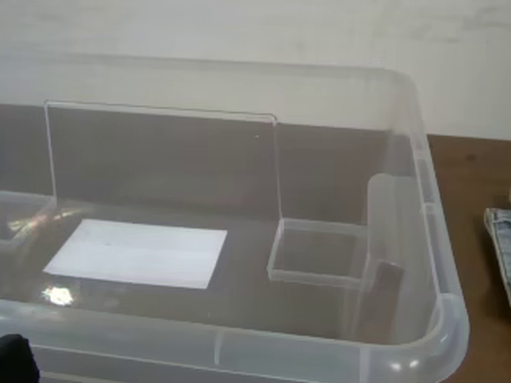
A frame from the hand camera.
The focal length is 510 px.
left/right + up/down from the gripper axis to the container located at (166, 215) left: 0.099 m / down: 0.143 m
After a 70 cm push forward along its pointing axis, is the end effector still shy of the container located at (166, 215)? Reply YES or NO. NO
